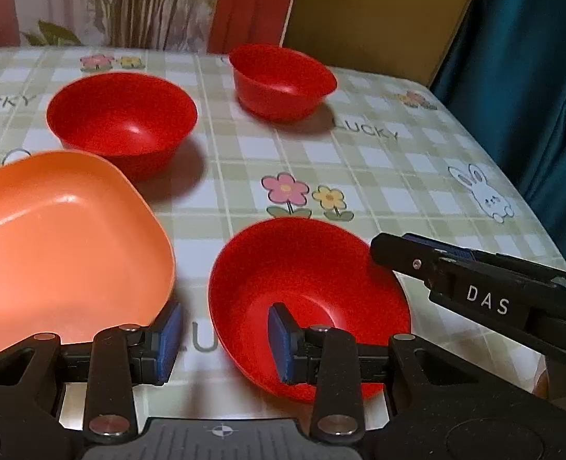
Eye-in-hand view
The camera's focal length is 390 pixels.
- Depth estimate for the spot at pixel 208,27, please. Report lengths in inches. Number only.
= 18.1
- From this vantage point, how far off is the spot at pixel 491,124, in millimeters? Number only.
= 557
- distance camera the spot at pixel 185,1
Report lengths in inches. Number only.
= 16.5
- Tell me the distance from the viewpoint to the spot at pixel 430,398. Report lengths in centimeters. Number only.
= 6.7
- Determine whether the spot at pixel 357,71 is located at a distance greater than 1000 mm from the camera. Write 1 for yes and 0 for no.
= 0
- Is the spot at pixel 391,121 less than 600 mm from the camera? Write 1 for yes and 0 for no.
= 1
